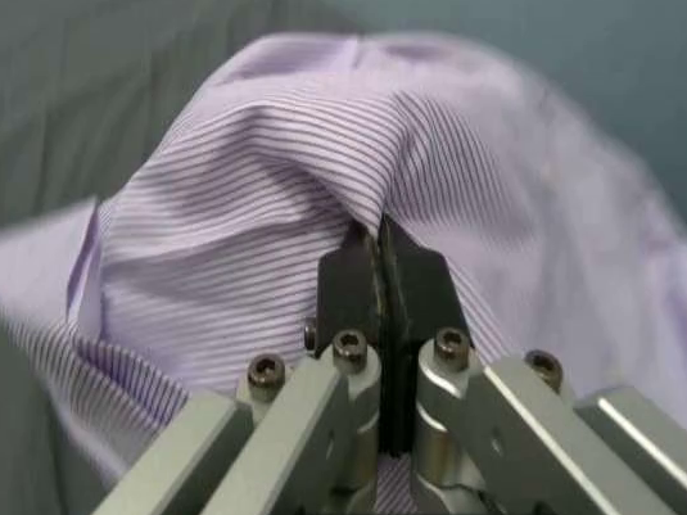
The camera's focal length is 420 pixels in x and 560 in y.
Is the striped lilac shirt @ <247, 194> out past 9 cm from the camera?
Yep
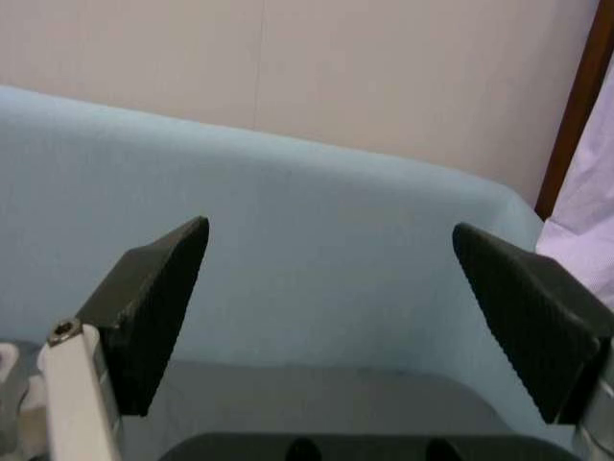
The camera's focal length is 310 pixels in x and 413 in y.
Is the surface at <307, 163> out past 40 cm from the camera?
Yep
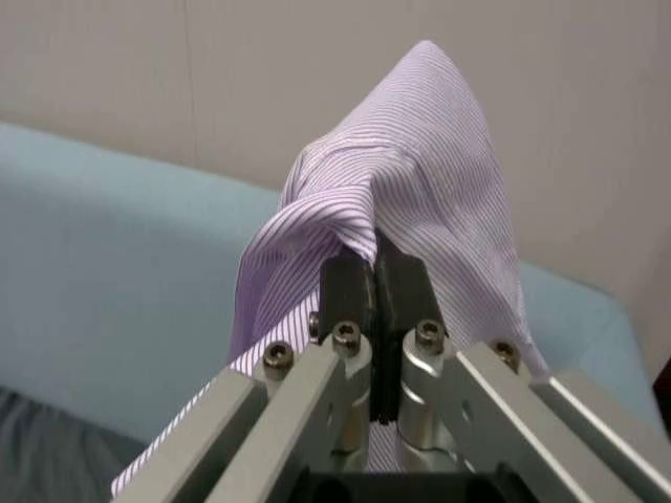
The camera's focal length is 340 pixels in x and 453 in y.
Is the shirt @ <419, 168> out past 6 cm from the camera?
Yep
